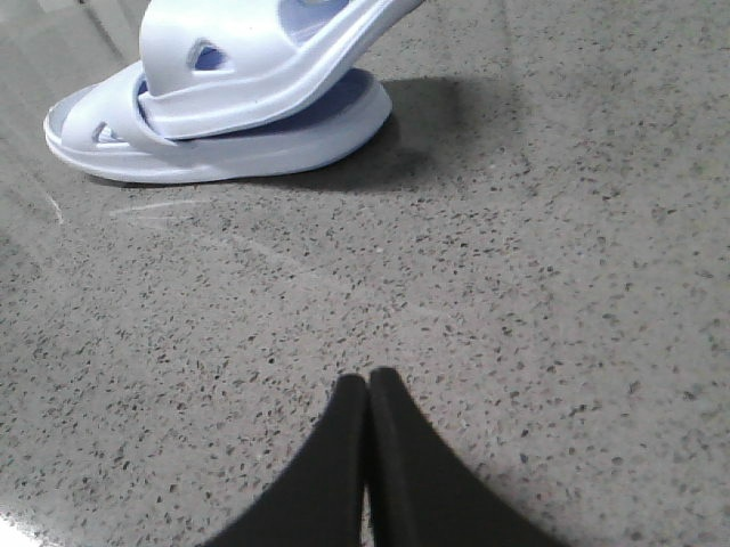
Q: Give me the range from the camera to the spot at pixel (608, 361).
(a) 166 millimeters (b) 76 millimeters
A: a
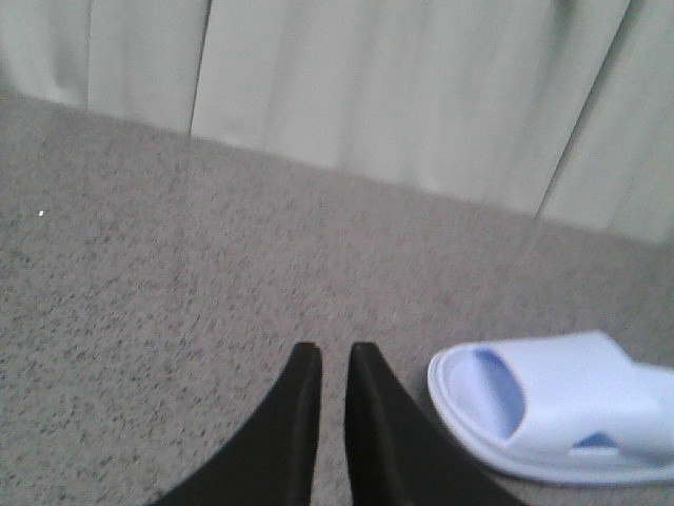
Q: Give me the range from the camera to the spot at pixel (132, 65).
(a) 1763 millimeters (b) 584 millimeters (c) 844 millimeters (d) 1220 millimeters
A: b
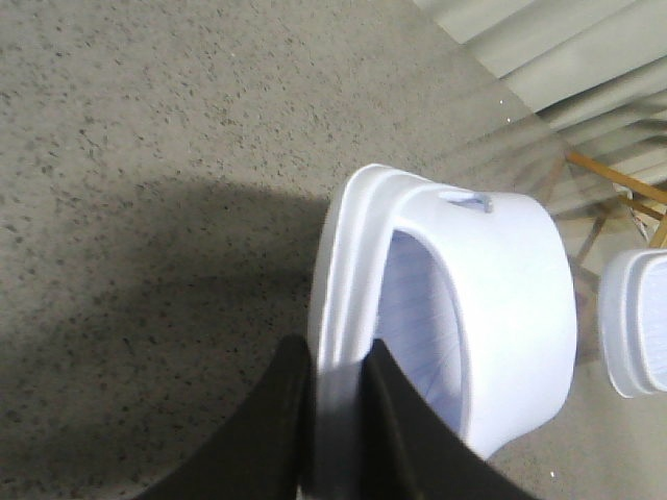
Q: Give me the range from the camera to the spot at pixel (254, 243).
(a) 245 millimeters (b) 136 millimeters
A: a
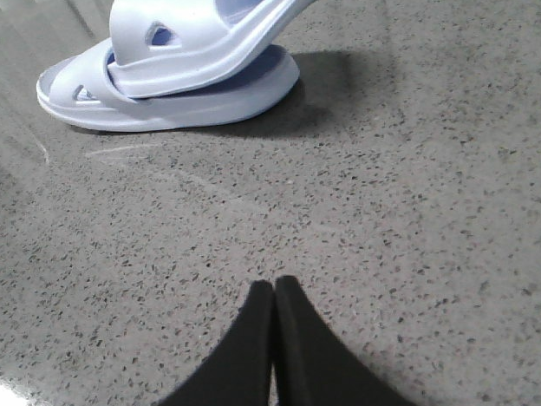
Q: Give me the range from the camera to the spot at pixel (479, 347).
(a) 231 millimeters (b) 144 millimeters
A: b
